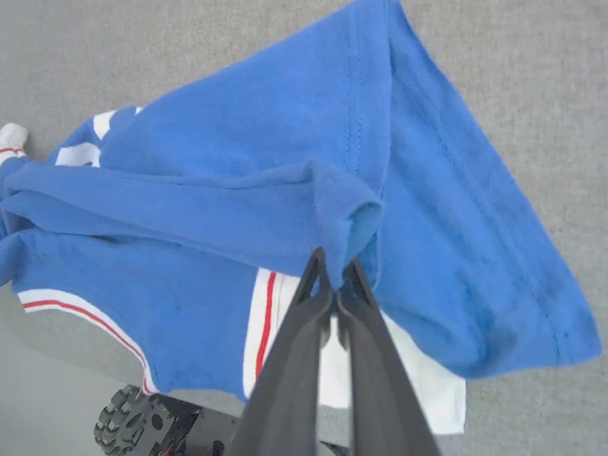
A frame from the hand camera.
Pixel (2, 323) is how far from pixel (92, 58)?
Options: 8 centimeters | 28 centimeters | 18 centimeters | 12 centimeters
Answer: 28 centimeters
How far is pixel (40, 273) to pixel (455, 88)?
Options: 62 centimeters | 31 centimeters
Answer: 31 centimeters
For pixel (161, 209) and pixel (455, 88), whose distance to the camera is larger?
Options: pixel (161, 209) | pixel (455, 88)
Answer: pixel (161, 209)
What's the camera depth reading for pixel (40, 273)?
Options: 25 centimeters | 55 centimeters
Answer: 25 centimeters
